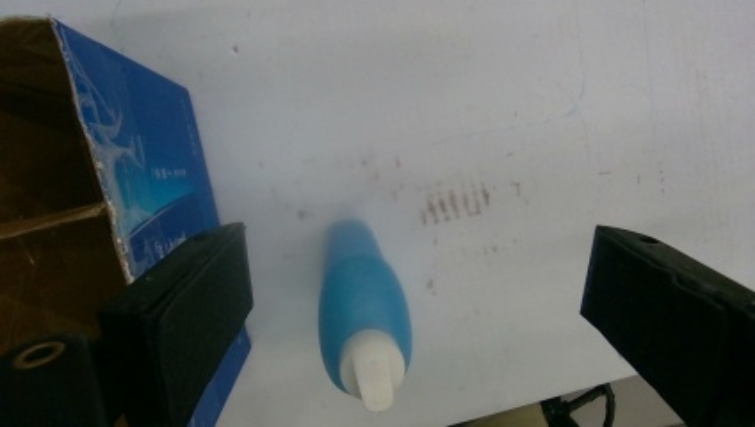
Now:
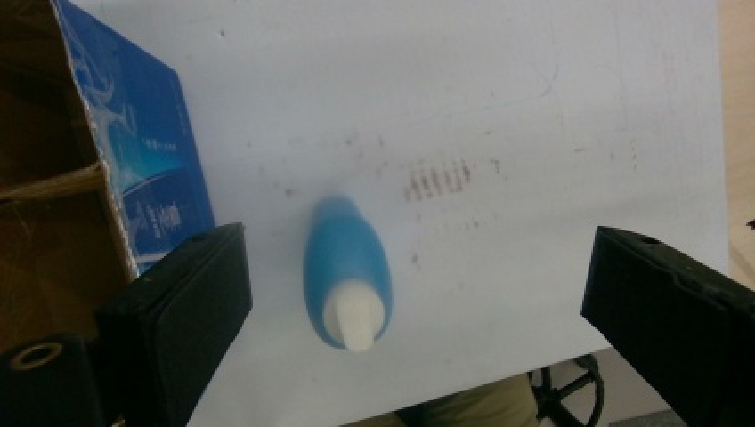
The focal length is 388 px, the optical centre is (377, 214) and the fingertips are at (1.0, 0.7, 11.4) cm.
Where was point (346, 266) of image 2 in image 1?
[365, 313]
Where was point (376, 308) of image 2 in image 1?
[396, 363]
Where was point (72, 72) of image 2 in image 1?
[77, 108]
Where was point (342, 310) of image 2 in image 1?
[361, 365]
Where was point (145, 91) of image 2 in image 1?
[154, 117]
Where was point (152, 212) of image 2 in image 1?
[160, 249]
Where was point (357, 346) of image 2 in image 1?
[376, 407]
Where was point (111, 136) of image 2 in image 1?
[118, 173]
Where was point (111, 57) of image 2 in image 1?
[118, 86]
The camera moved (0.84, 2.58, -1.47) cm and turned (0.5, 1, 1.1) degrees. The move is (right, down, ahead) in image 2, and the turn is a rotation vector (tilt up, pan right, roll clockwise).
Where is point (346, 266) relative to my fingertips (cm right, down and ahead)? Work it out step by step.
In image 1: (365, 313)
Lens distortion: small
Corrected for the turn = (365, 313) rotated by (-0.5, -1, -1.1) degrees = (360, 317)
Shift in y = 317 - 266 = 51 px
Pixels from centre = 317 - 214 = 103 px
Depth = (focal length * move down - pixels from centre * move ahead) / shift = (388 * 2.58 - 103 * (-1.47)) / 51 = (1001.04 - (-151.41)) / 51 = 1152.45 / 51 = 22.6 cm
Right of the camera = (x - centre x) * depth / focal length = (346 - 377) * 22.6 / 388 = -1.8 cm
Down from the camera = (y - centre y) * depth / focal length = (266 - 214) * 22.6 / 388 = 3.0 cm
Offset = (right, down, depth) - fingertips = (-1.8, 3.0, 22.6) - (1.0, 0.7, 11.4) = (-2.8, 2.3, 11.2) cm
Would closing now pinch that exact spot? no
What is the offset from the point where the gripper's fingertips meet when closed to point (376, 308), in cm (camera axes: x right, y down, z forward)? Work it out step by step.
In image 1: (396, 363)
Lens distortion: small
Corrected for the turn = (396, 363) rotated by (-0.5, -1, -1.1) degrees = (392, 366)
Shift in y = 366 - 308 = 58 px
Pixels from centre = 366 - 214 = 152 px
Depth = (focal length * move down - pixels from centre * move ahead) / shift = (388 * 2.58 - 152 * (-1.47)) / 58 = (1001.04 - (-223.44)) / 58 = 1224.48 / 58 = 21.1 cm
Right of the camera = (x - centre x) * depth / focal length = (376 - 377) * 21.1 / 388 = -0.1 cm
Down from the camera = (y - centre y) * depth / focal length = (308 - 214) * 21.1 / 388 = 5.1 cm
Offset = (right, down, depth) - fingertips = (-0.1, 5.1, 21.1) - (1.0, 0.7, 11.4) = (-1.1, 4.4, 9.7) cm
Would closing now pinch that exact spot? no
